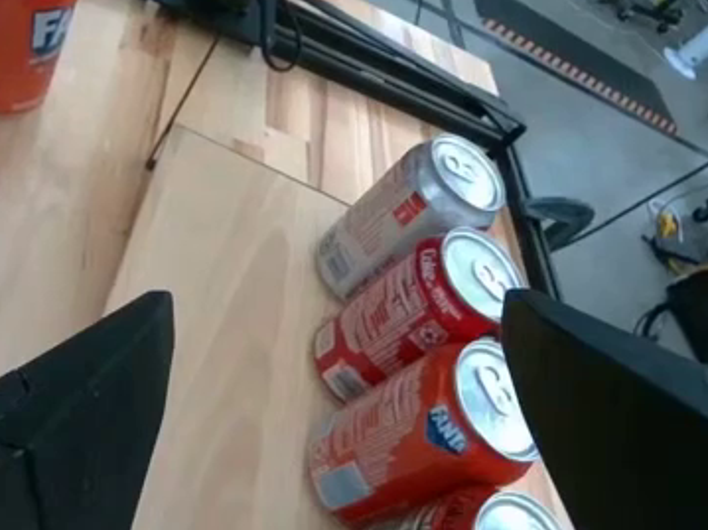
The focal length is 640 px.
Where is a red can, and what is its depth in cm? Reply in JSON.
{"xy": [432, 304], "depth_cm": 31.0}
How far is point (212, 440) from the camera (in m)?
0.332
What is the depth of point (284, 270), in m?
0.421
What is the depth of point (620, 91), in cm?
338.9
